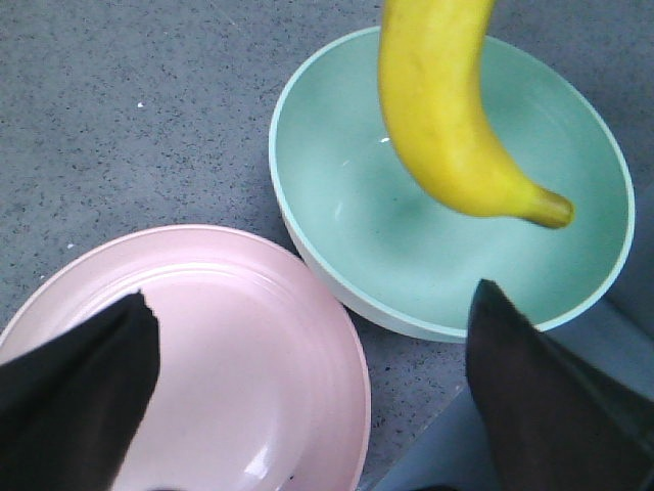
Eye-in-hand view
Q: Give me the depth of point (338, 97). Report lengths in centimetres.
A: 32.2 centimetres.
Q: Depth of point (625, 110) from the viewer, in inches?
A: 17.0 inches.
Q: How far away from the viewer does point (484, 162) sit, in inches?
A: 6.5 inches.
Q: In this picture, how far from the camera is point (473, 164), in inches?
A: 6.5 inches.
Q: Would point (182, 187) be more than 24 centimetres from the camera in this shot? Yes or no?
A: Yes.
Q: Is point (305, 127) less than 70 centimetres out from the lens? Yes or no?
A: Yes.
